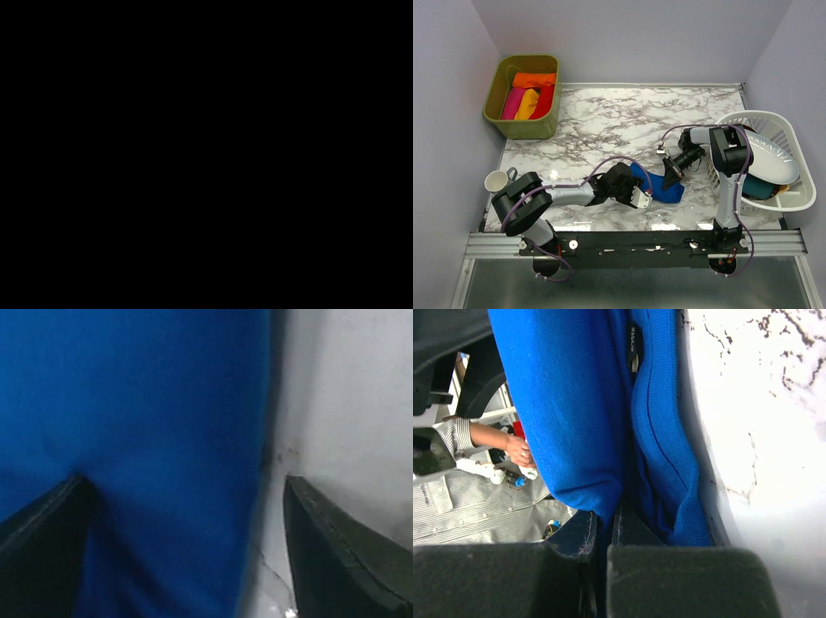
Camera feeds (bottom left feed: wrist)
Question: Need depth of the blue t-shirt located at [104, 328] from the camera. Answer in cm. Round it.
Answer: 13 centimetres

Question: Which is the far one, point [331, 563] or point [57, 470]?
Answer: point [57, 470]

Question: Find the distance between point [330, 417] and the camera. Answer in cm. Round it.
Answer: 15 centimetres

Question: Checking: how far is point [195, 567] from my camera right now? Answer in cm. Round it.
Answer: 15 centimetres

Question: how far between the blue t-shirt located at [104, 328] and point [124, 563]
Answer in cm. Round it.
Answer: 6 centimetres

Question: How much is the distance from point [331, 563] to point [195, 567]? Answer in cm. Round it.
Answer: 6 centimetres

